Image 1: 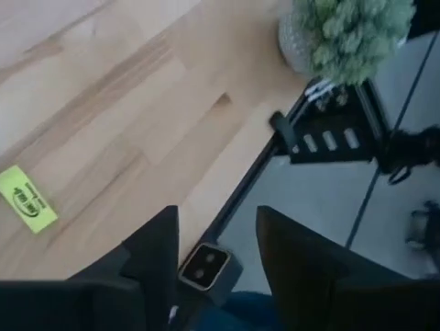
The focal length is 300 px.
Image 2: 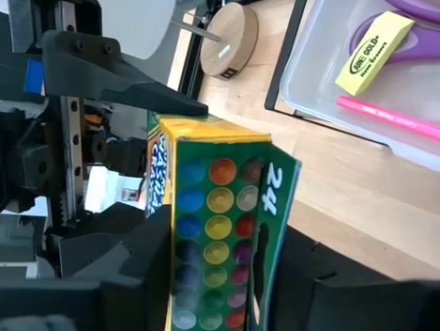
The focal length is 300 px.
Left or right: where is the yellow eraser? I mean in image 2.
right
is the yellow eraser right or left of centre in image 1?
left
